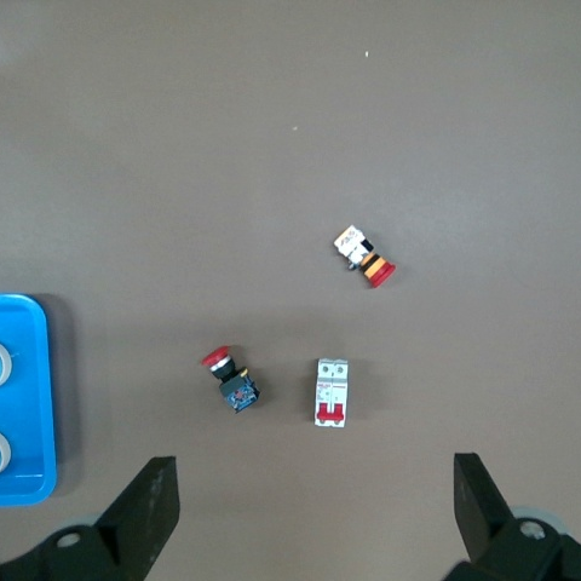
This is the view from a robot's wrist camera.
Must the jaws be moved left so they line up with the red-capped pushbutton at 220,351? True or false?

true

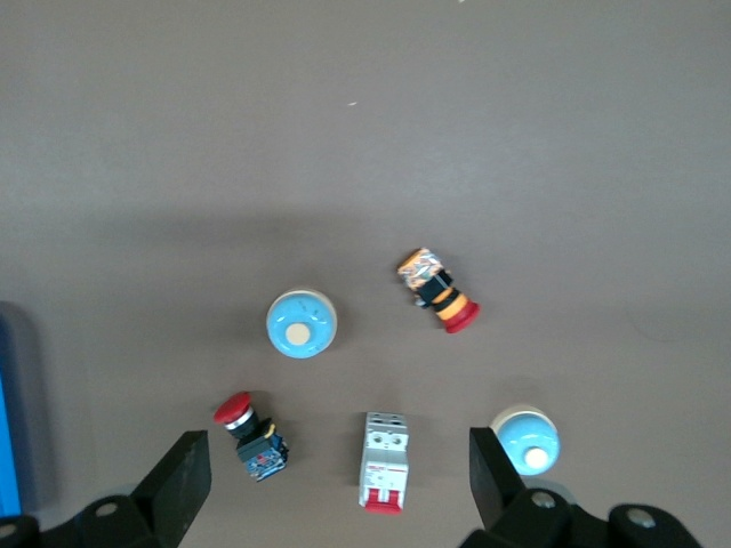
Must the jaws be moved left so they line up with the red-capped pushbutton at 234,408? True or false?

true

